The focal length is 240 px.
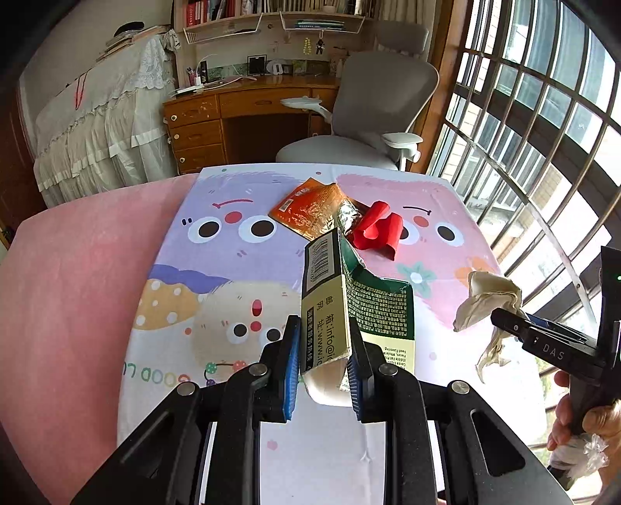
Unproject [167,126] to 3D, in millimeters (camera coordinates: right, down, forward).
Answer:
(-981, -888, 1098)

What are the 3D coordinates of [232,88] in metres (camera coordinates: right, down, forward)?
(-0.487, -0.978, 0.984)

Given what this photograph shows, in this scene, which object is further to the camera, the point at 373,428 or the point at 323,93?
the point at 323,93

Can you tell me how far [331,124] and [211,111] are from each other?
2.313 feet

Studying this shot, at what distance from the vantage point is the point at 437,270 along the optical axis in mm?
388

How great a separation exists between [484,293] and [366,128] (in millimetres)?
1047

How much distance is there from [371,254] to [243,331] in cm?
23.8

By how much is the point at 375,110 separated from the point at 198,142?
1.06 m

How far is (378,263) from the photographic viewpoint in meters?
0.39

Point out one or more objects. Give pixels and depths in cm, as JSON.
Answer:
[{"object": "tissue", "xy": [487, 301], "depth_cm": 20.4}, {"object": "grey office chair", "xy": [369, 117], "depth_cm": 95.0}, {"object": "red folded wrapper", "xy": [379, 229], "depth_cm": 39.1}, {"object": "wooden desk", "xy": [233, 121], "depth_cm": 115.6}, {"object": "cartoon tablecloth", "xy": [233, 272], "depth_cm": 35.6}, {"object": "orange foil wrapper", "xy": [311, 212], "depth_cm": 41.1}]

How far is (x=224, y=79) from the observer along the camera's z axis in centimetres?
118.4

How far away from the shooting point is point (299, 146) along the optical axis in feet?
3.42

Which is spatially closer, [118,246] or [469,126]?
[118,246]

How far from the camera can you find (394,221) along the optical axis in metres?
0.40

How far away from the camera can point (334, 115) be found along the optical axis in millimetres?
1063

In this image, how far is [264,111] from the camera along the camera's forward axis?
1110mm

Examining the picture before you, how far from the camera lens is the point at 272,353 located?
3.46 inches

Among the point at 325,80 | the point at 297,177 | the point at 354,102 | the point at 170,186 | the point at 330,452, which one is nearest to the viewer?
the point at 330,452
